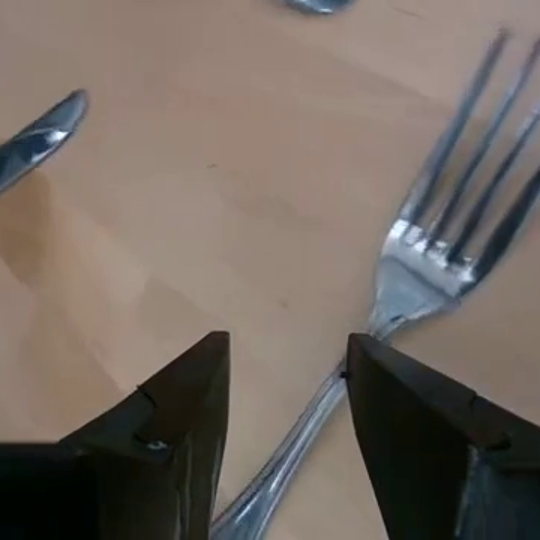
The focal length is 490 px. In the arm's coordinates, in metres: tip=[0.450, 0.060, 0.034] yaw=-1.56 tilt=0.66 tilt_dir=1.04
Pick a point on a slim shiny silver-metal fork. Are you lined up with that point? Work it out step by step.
Slim shiny silver-metal fork: pixel (452, 212)
Spot straight below the gripper: (341, 337)
Gap right in the image: about 0.030 m
Gap up in the image: about 0.035 m
Image right, in the arm's axes = (cos(yaw), sin(yaw)) = (cos(-1.56), sin(-1.56)) = (0.011, -1.000)
Image up, in the arm's axes = (-sin(yaw), cos(yaw)) = (1.000, 0.011)
Move = gap right * image right + gap up * image up = 0.030 * (0.011, -1.000) + 0.035 * (1.000, 0.011) = (0.035, -0.030) m
New position = tip + move = (0.450, 0.060) + (0.035, -0.030) = (0.485, 0.030) m
Length of the move = sqrt(0.035^2 + (-0.030)^2) = 0.046 m
Lined up (within 0.02 m)? 0.046 >= 0.02, so no
